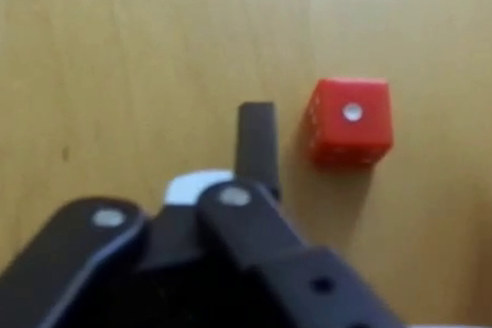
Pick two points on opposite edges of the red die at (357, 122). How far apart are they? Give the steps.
True size ≈ 1.7 cm
Opposite edges: (306, 122), (391, 122)
Apparent size = 391 - 306 = 85 px
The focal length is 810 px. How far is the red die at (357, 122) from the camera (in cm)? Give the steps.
Distance = focal length · true size / apparent size = 810 · 1.7 / 85 = 16.2 cm
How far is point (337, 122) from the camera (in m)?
0.165
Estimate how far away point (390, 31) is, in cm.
19.1
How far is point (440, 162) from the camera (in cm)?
18.1
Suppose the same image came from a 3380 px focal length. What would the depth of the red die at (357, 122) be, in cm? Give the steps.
Distance = focal length · true size / apparent size = 3380 · 1.7 / 85 = 67.6 cm
